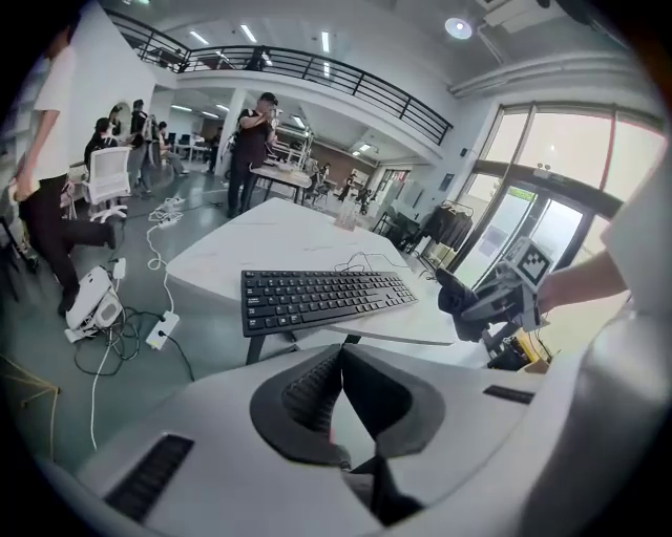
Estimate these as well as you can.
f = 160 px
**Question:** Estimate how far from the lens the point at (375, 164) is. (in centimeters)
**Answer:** roughly 481.0 cm

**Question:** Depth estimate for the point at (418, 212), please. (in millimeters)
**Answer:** roughly 3785 mm

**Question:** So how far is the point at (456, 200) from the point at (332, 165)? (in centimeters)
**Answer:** roughly 383.0 cm

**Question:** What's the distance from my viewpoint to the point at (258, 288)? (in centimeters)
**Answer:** roughly 24.9 cm

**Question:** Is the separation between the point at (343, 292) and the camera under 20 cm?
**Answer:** no

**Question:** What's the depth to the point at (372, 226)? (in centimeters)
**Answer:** roughly 438.6 cm

